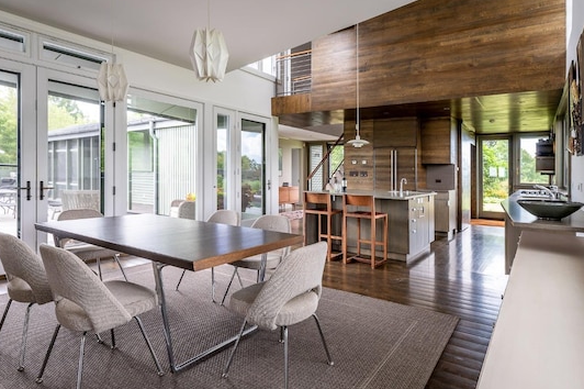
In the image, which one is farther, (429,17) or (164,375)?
(429,17)

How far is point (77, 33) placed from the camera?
4.90m

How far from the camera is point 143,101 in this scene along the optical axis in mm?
5751

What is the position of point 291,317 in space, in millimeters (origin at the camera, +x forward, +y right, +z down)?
(2037, -1, 672)

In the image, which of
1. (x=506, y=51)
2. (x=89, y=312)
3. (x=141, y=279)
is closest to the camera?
(x=89, y=312)

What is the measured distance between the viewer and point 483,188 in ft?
33.2

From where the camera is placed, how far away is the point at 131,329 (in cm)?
287

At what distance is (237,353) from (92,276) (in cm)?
111

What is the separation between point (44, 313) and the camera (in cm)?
320

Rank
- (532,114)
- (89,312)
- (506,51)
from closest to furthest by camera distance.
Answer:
(89,312)
(506,51)
(532,114)

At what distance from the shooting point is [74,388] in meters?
2.12

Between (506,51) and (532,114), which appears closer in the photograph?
(506,51)

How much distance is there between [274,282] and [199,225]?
1507 millimetres

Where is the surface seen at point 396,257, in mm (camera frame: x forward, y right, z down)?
(5240, 1505, 900)

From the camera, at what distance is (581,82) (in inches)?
97.9

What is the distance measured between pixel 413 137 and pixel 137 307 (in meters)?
6.29

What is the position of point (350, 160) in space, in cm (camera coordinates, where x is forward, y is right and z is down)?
(792, 128, -73)

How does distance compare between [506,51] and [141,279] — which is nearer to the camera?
[141,279]

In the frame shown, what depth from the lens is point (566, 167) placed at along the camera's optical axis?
473cm

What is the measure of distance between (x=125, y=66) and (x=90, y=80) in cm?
58

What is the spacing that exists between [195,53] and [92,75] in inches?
133

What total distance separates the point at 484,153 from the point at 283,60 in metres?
6.28

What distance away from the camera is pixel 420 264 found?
197 inches
